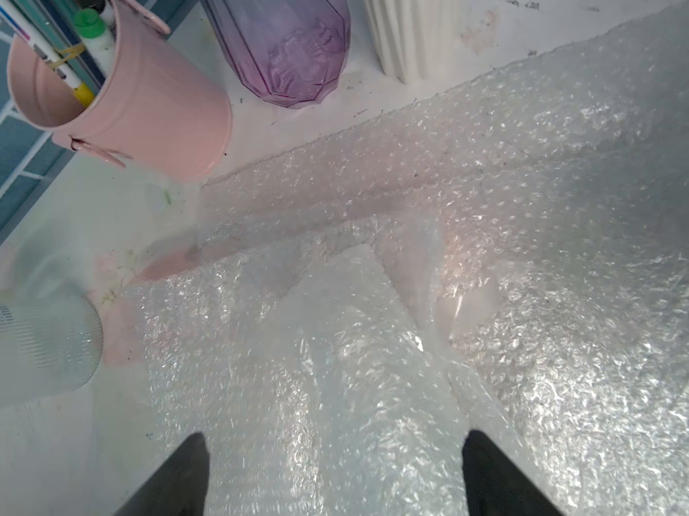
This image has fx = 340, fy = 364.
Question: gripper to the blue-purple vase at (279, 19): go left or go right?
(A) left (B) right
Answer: A

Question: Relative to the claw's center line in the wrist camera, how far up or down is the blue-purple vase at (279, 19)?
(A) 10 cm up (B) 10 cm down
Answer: A

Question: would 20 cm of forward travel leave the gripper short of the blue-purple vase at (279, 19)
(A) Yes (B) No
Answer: B

